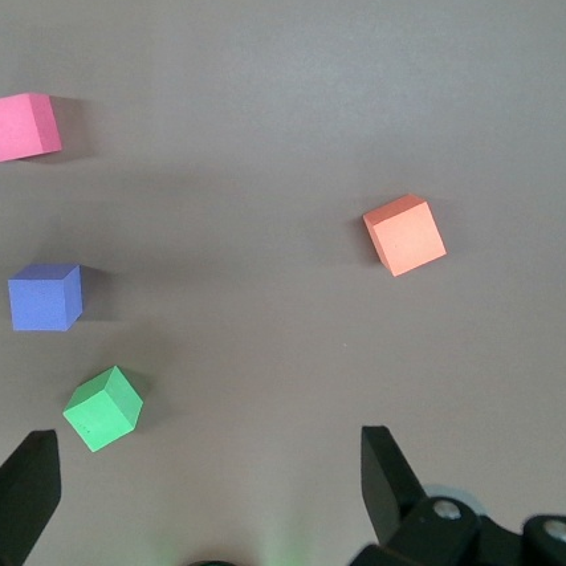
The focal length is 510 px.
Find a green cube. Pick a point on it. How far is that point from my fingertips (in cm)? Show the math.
Where the fingertips would meet: pixel (210, 436), depth ~ 16.4 cm
Green cube: pixel (104, 407), depth ~ 58.0 cm
Ahead = object depth - fingertip depth = 58.0 - 16.4 = 41.6 cm
Right of the fingertips ~ -14.8 cm
Down from the fingertips ~ 11.9 cm
Distance = sqrt(ahead**2 + right**2 + down**2) = sqrt(41.6**2 + (-14.8)**2 + 11.9**2) = 45.7 cm
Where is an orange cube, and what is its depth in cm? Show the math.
Position in the image: (402, 227)
Edges: (376, 246), (434, 221)
Size in pixels = sqrt((434 - 376)**2 + (246 - 221)**2) = 63 px
True size ~ 6.5 cm
Distance = focal length * true size / size in pixels = 510 * 6.5 / 63 = 52.6 cm
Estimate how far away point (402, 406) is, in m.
0.649
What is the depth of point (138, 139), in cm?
56.9
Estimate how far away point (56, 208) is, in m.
0.588
